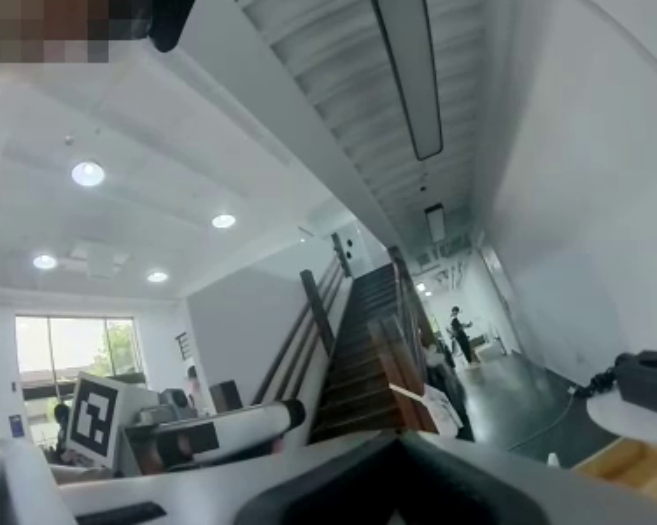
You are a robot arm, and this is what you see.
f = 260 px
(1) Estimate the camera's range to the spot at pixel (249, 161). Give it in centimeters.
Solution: 530.7 cm
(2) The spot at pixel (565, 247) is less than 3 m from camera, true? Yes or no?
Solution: Yes
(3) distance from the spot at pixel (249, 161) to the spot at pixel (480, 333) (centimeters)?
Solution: 599.6 cm
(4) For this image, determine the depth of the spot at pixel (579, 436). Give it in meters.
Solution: 1.033 m
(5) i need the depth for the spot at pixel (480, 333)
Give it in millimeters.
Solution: 4989 mm
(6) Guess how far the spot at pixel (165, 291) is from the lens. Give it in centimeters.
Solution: 730.3 cm
